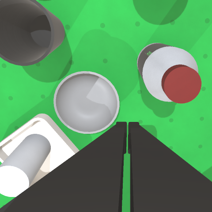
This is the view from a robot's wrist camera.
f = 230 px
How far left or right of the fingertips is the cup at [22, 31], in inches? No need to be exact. It's 5 in to the left.
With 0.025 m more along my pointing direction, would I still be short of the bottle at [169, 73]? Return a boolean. True
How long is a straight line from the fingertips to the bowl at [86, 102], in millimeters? About 211 mm from the bowl at [86, 102].
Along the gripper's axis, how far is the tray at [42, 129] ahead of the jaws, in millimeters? Approximately 198 mm.
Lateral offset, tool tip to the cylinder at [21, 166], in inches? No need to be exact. 5 in to the left, approximately.
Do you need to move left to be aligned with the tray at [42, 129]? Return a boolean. True
